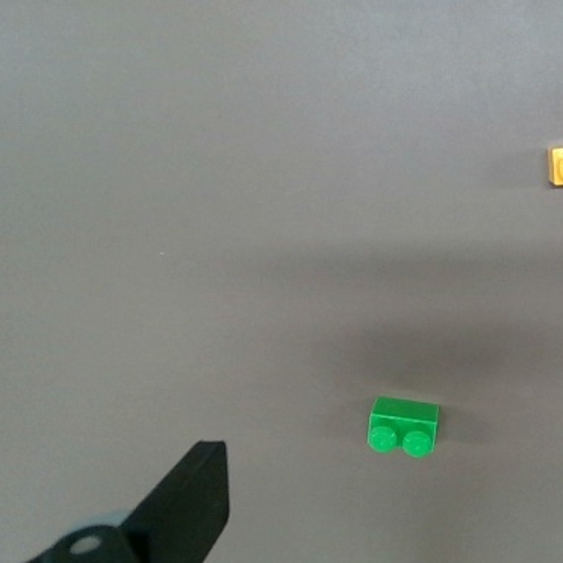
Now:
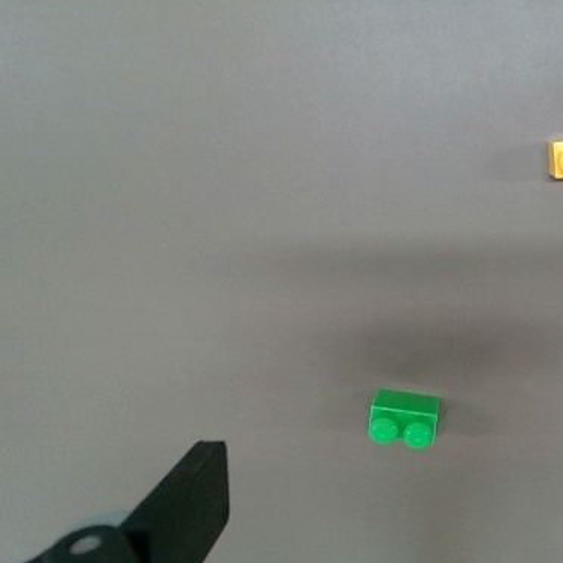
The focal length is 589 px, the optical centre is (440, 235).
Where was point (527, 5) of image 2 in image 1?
[526, 12]
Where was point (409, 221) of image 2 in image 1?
[408, 228]
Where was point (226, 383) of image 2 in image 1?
[224, 391]
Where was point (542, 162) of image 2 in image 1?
[541, 169]
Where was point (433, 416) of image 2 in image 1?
[432, 424]
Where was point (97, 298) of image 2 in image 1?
[95, 306]
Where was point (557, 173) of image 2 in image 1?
[556, 180]
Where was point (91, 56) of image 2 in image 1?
[90, 63]
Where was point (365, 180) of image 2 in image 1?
[364, 187]
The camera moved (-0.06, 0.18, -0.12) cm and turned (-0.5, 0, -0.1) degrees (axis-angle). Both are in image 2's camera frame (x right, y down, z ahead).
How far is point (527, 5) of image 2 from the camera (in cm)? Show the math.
Same point in image 1: (526, 12)
Lens distortion: small
With the camera's turn undone = (526, 12) rotated by (0.5, 0, 0.1) degrees = (527, 6)
Parallax in y = 6 - 5 = 1 px, too small to triangulate
Depth ≈ 50.7 cm
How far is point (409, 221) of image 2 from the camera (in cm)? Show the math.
Same point in image 1: (408, 228)
Lens distortion: small
With the camera's turn undone = (408, 228) rotated by (0.5, 0, 0.1) degrees = (408, 223)
Parallax in y = 223 - 221 = 2 px, too small to triangulate
Depth ≈ 54.7 cm
